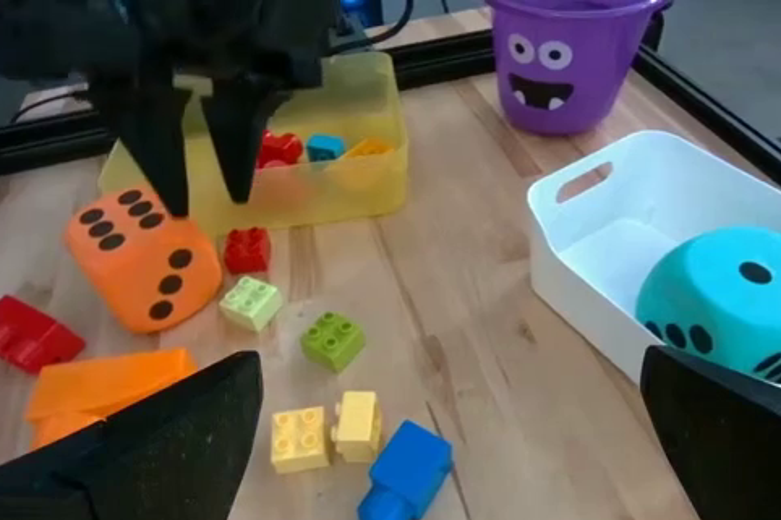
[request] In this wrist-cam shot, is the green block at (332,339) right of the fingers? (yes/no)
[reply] No.
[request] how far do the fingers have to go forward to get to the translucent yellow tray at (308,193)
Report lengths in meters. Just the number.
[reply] 0.343
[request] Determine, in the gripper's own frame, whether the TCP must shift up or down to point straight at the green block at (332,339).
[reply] down
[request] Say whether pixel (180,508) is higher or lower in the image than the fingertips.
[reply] Lower.
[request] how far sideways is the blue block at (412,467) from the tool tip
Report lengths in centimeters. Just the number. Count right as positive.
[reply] -1.3
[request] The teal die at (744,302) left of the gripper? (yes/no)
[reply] No.
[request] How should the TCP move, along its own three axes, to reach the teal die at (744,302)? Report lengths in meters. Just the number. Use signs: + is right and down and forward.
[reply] [0.162, 0.048, 0.160]
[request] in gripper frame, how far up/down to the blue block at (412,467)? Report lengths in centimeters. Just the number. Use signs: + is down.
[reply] 13.6
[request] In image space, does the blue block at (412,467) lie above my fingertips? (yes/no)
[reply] No.
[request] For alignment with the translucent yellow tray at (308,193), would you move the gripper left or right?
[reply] left
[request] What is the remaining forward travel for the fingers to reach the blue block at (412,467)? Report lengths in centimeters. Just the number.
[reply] 13.7
